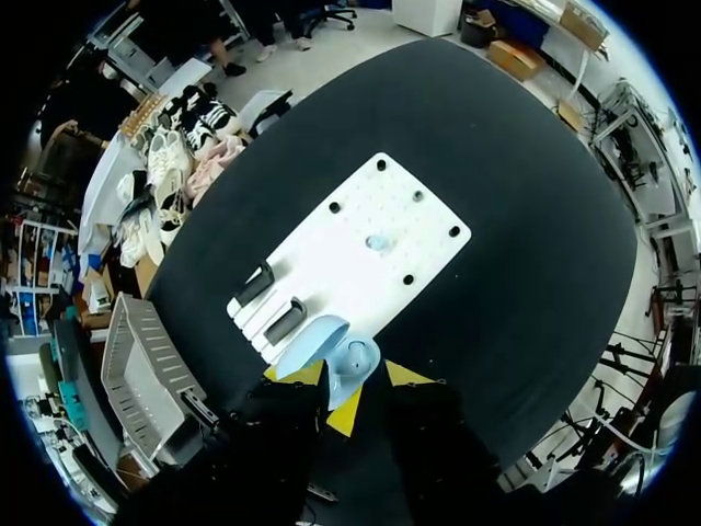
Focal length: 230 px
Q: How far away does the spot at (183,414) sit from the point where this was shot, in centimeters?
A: 21.1
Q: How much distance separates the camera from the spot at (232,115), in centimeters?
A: 55.2
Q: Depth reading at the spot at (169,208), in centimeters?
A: 50.2
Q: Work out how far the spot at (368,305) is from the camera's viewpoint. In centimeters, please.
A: 26.1
